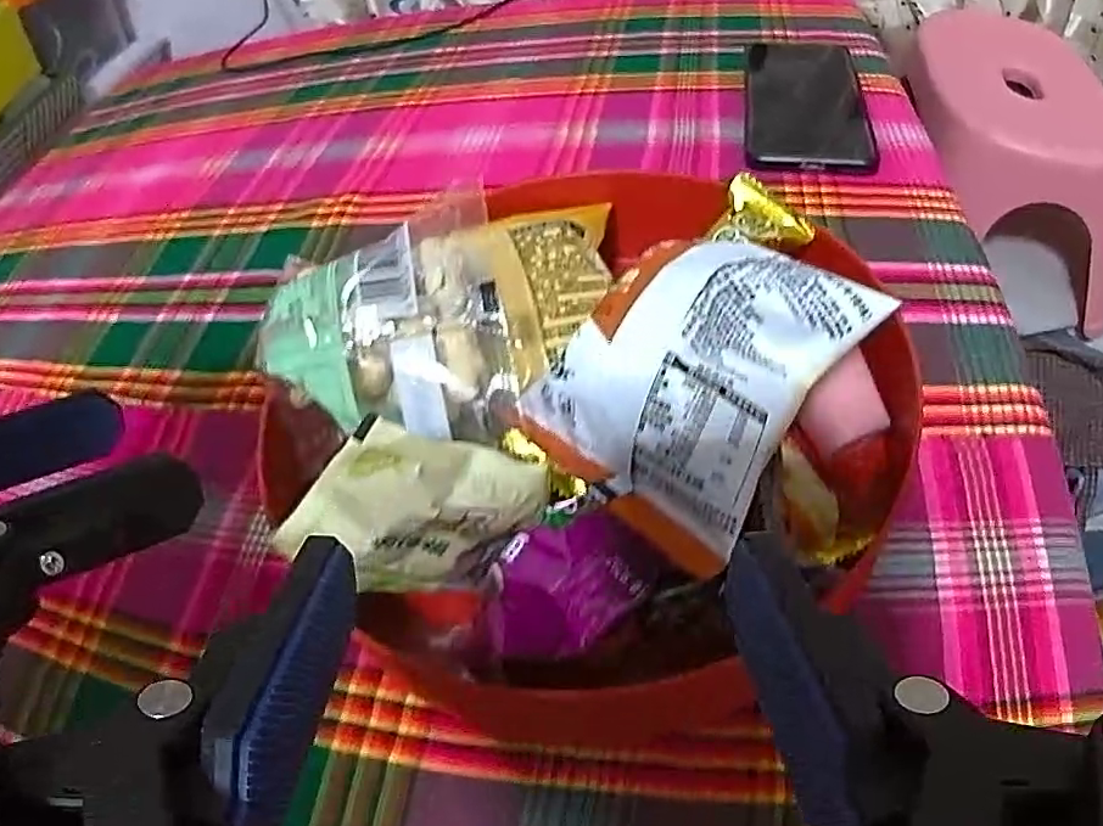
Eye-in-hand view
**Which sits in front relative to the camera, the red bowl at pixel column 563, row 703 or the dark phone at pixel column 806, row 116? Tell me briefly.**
the red bowl

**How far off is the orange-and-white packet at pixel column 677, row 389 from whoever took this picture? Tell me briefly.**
That's 7.0 in.

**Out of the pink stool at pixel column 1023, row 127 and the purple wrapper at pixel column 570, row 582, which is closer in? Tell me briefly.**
The purple wrapper.

